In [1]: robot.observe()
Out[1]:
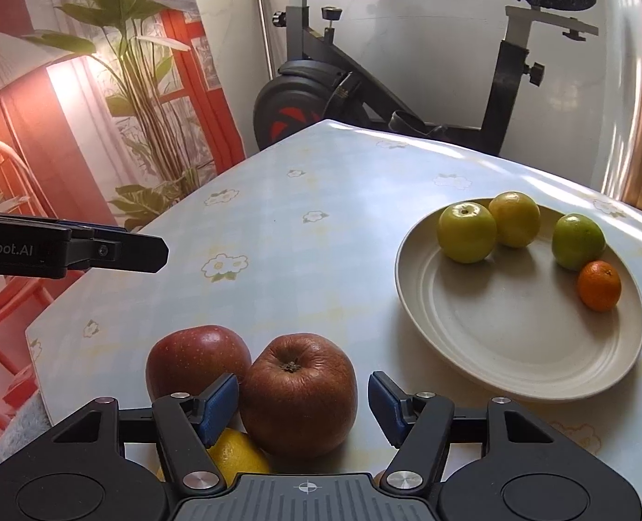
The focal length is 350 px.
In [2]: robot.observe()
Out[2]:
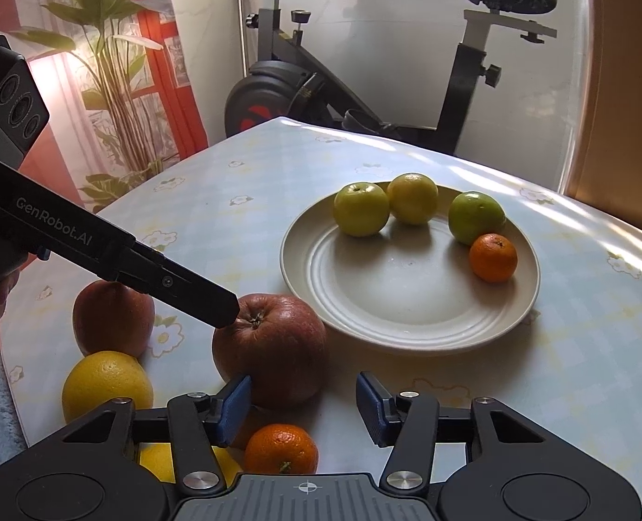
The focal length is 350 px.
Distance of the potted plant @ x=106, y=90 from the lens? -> The potted plant @ x=106, y=90 sits about 61.4 centimeters away.
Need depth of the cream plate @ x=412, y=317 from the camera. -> I'd say 22.8 centimeters.
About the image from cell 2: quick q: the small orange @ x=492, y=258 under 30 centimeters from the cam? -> yes
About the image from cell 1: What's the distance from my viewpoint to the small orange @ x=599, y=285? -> The camera is 19.0 centimeters from the small orange @ x=599, y=285.
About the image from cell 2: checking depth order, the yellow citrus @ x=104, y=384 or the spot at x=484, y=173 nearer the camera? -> the yellow citrus @ x=104, y=384
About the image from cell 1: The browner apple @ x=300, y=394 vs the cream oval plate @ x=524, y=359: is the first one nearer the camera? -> yes
